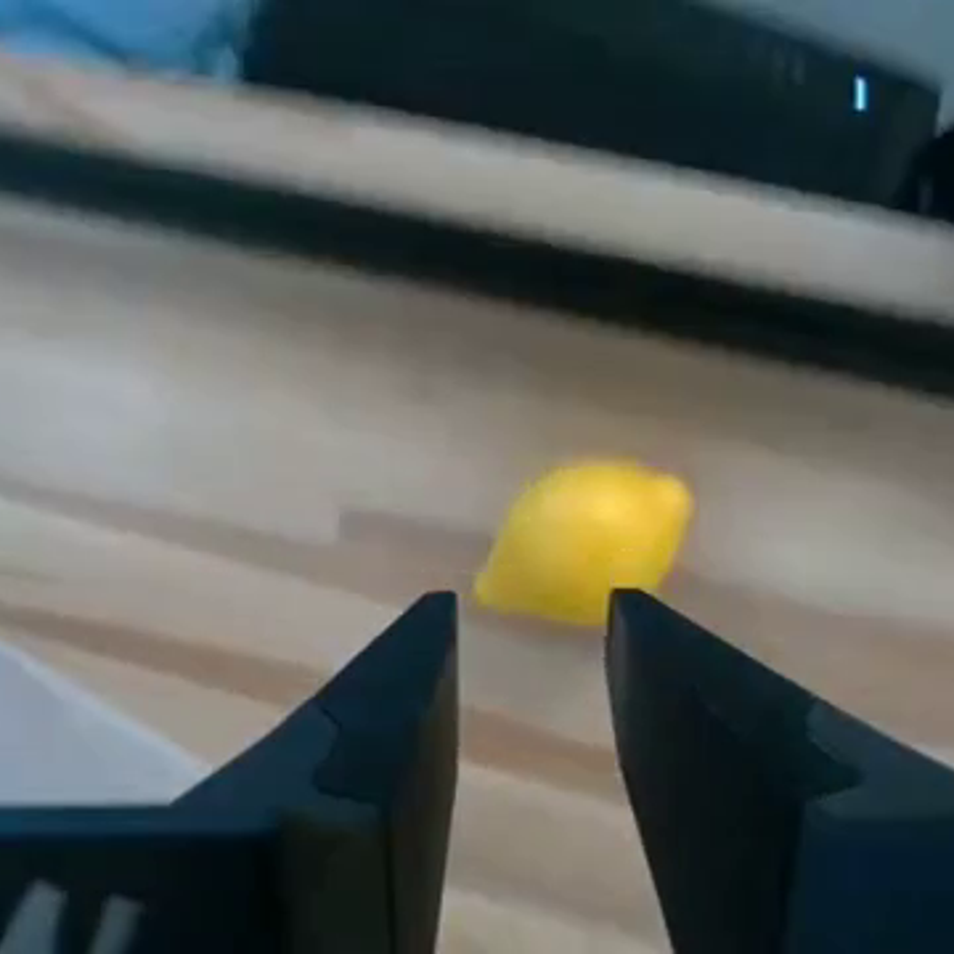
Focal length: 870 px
To center on the yellow lemon at pixel (594, 526), the arm must translate right.
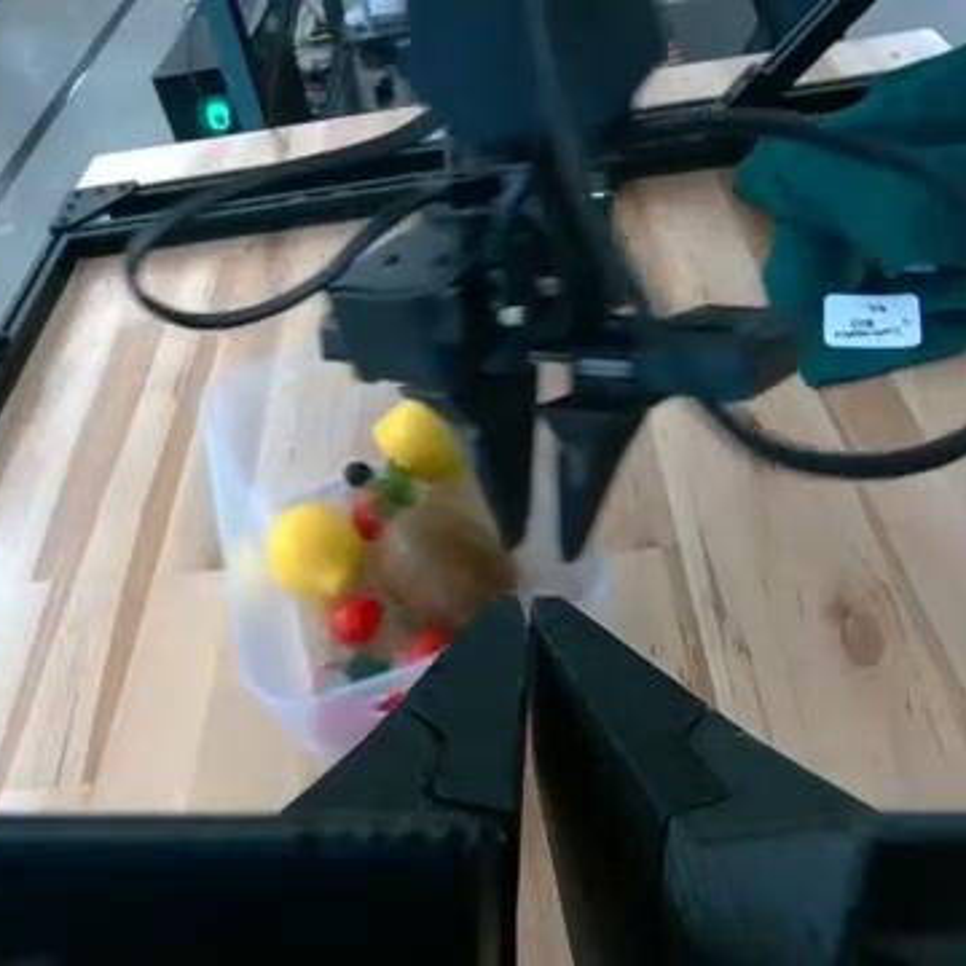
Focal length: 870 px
To center on the yellow lemon at pixel (312, 535), the arm must translate left.
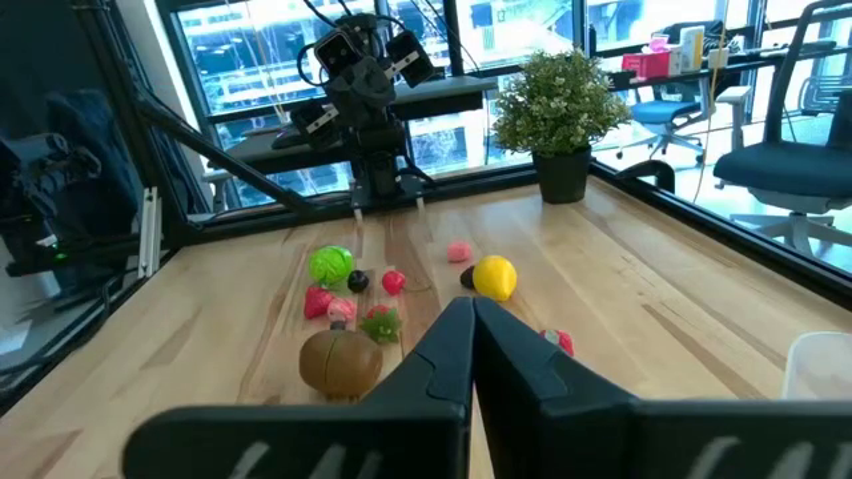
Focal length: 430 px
To center on the yellow lemon at pixel (495, 274), the arm must translate right.
